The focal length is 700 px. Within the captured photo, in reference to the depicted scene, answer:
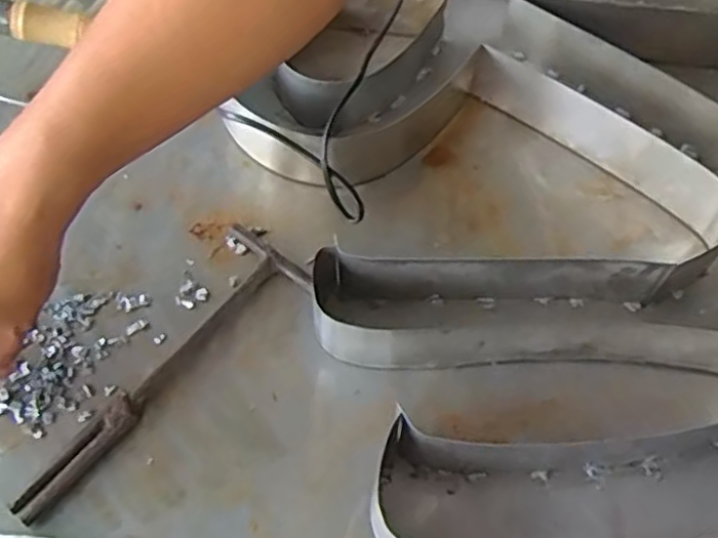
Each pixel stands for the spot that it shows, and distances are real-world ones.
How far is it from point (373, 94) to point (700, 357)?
1.017ft

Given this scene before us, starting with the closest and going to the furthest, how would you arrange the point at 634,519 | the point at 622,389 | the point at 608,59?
the point at 634,519 < the point at 622,389 < the point at 608,59

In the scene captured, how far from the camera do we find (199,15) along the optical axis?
32.6 cm

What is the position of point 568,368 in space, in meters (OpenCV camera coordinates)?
(0.131, 0.063, 0.449)

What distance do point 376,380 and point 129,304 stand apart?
0.17 meters

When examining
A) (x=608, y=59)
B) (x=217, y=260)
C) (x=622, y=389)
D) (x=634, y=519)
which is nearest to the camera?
(x=634, y=519)

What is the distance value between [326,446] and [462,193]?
216 mm

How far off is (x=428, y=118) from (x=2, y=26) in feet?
1.15

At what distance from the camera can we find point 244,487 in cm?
40.6

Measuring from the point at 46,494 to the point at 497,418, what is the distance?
10.56 inches

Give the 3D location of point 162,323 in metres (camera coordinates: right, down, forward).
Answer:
(-0.132, 0.036, 0.462)

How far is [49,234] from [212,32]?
0.13m

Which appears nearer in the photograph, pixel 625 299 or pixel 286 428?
pixel 286 428

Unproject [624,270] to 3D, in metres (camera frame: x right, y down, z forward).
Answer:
(0.164, 0.000, 0.444)

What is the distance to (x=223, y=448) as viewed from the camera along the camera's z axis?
1.373ft

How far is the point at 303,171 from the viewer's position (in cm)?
54.6

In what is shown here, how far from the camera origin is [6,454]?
41.4 cm

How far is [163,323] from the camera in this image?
461 mm

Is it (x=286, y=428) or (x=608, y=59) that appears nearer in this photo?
(x=286, y=428)

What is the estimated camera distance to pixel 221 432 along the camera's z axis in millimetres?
424

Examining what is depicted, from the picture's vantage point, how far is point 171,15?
0.33 m

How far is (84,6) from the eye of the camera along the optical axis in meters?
0.63
